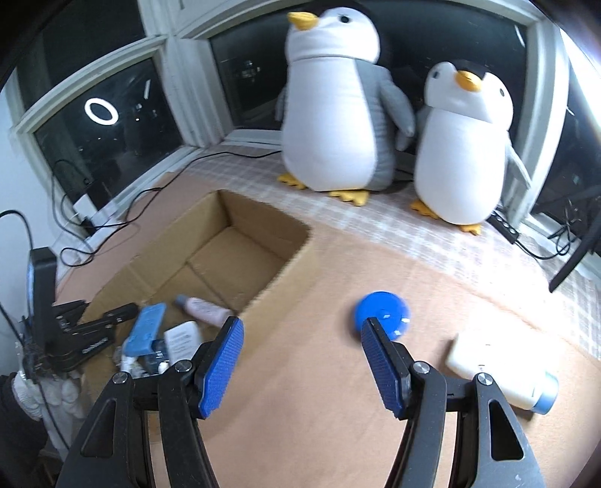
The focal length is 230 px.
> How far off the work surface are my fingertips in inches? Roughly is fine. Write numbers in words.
Three inches.
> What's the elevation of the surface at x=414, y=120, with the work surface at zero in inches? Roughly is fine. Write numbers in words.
Five inches.
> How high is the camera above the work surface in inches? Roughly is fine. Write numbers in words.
Eight inches.
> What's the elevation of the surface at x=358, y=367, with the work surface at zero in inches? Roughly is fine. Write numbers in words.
Zero inches.
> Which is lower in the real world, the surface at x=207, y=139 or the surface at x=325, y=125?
The surface at x=207, y=139.
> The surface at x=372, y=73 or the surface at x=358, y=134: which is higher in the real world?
The surface at x=372, y=73.
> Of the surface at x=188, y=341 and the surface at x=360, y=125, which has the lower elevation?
The surface at x=188, y=341.
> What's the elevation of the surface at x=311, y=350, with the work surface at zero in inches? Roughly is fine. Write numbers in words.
Zero inches.
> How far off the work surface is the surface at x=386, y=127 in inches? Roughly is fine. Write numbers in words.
Four inches.
